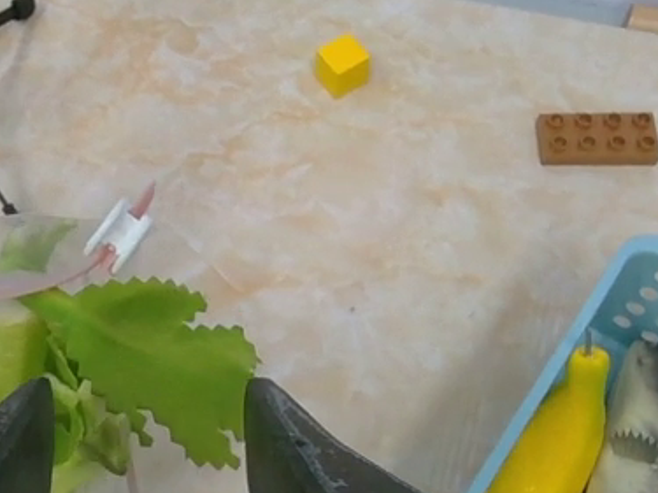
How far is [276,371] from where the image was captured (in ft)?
1.405

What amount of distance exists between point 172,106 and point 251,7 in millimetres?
99

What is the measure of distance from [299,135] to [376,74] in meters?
0.070

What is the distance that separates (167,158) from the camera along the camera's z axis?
49.1 centimetres

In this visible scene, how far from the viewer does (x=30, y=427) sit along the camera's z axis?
4.25 inches

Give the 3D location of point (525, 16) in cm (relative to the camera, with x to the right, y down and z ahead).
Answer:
(12.6, -15.3, 55.2)

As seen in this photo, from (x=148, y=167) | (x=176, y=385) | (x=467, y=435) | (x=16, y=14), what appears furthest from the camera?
(x=16, y=14)

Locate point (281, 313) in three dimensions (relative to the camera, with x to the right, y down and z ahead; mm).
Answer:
(-29, 39, 445)

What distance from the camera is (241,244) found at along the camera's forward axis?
464 mm

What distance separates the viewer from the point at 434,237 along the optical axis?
1.548 feet

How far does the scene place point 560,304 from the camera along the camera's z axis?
455 millimetres

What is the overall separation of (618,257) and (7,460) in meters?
0.330

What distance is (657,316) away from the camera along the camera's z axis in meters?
0.409

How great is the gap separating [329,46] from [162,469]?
0.284 metres

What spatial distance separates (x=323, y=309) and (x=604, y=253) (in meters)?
0.162

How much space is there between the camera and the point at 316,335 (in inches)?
17.30

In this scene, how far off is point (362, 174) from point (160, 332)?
1.121ft

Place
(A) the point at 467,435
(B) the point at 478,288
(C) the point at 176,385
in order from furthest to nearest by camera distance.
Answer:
(B) the point at 478,288, (A) the point at 467,435, (C) the point at 176,385

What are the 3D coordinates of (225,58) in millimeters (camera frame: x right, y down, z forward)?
(-73, -130, 530)

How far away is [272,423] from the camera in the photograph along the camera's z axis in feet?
0.377

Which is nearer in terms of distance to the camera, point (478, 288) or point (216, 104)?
point (478, 288)

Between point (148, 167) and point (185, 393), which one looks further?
point (148, 167)

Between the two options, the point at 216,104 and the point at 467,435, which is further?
the point at 216,104
